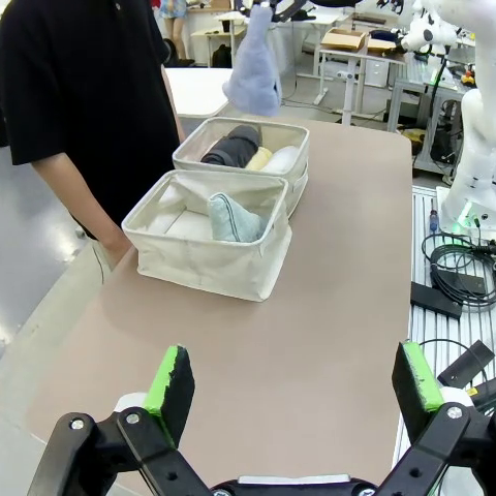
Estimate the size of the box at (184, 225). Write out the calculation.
Actual size ≈ 32.7 cm
Opposite edges: (127, 216), (288, 243)
Size in the image = √((288 − 127)² + (243 − 216)²) = 163 px
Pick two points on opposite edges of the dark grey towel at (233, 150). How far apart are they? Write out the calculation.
Actual size ≈ 8.2 cm
Opposite edges: (221, 139), (247, 163)
Size in the image = √((247 − 221)² + (163 − 139)²) = 35 px
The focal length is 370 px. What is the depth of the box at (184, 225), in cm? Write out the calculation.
Depth = focal length × actual size ÷ size in the image = 370 × 32.7 ÷ 163 = 74.2 cm
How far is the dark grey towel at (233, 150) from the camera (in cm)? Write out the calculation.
Depth = focal length × actual size ÷ size in the image = 370 × 8.2 ÷ 35 = 86.7 cm
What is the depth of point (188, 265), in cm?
65.9
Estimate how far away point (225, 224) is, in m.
0.591
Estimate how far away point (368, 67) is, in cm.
395.9
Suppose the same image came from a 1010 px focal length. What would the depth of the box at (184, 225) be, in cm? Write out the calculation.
Depth = focal length × actual size ÷ size in the image = 1010 × 32.7 ÷ 163 = 202.6 cm
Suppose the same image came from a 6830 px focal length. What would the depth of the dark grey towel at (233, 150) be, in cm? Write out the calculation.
Depth = focal length × actual size ÷ size in the image = 6830 × 8.2 ÷ 35 = 1600.2 cm
